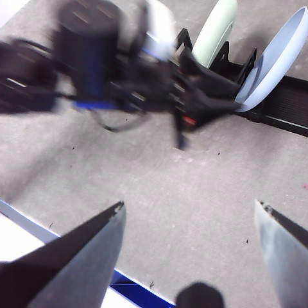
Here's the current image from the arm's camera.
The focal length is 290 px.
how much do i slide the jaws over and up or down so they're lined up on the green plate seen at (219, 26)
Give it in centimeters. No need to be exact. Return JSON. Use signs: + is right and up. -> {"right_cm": 4, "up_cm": 9}
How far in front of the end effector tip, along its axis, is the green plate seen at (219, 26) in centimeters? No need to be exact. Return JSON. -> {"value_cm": 37}
